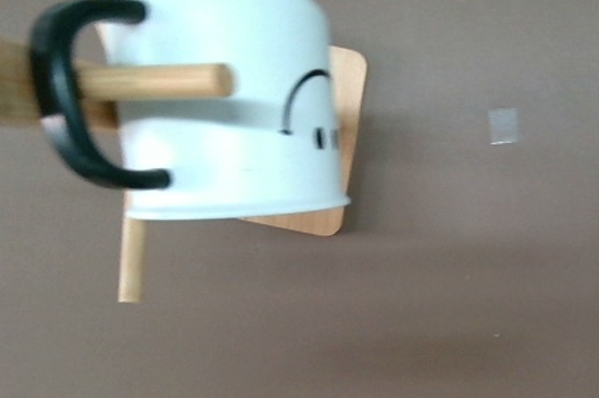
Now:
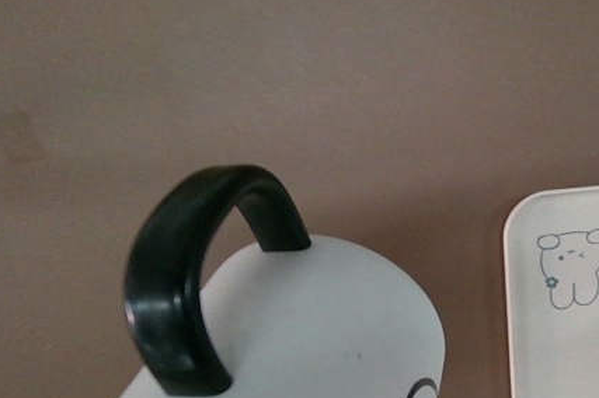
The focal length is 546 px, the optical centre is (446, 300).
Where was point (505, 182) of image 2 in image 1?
out of view
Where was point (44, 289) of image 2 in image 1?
[476, 230]
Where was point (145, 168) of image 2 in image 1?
[576, 156]
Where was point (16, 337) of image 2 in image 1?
[445, 261]
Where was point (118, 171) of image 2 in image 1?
[557, 155]
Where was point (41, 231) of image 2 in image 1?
[490, 188]
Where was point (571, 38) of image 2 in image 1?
out of view
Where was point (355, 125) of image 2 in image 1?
out of view
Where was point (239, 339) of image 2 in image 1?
out of view
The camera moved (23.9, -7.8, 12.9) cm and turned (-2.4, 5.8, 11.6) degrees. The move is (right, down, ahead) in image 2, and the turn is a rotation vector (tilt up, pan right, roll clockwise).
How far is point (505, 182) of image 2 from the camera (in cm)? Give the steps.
Match in image 1: out of view, so can't triangulate
Depth by eye ≈ 40.7 cm
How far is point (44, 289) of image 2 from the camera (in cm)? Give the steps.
Match in image 1: (476, 230)
Lens distortion: small
Corrected for the turn = (476, 230) rotated by (2.4, -5.8, -11.6) degrees = (404, 208)
Parallax in x = 404 − 44 = 360 px
Pixels from centre = 404 − 446 = -42 px
Depth = (focal length × move right − pixels from centre × move ahead) / parallax = (546 × 23.9 − (-42) × 12.9) / 360 = (13049.4 − (-541.8)) / 360 = 13591.2 / 360 = 37.8 cm
